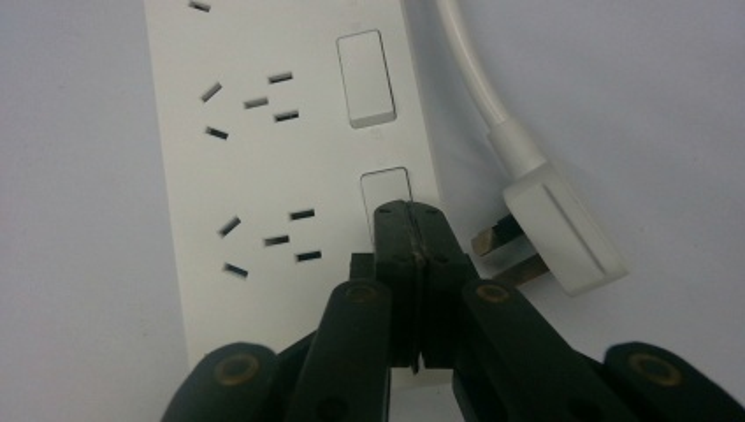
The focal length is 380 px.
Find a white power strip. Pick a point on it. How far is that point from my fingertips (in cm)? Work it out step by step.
Where the fingertips would meet: pixel (402, 232), depth ~ 11.2 cm
White power strip: pixel (289, 153), depth ~ 11.8 cm
Forward = object depth - fingertip depth = 11.8 - 11.2 = 0.6 cm
Right of the fingertips ~ -3.4 cm
Down from the fingertips ~ -2.4 cm
Straight-line distance = sqrt(forward**2 + right**2 + down**2) = sqrt(0.6**2 + (-3.4)**2 + (-2.4)**2) = 4.2 cm
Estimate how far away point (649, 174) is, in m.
0.126
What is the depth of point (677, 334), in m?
0.122
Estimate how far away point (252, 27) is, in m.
0.123
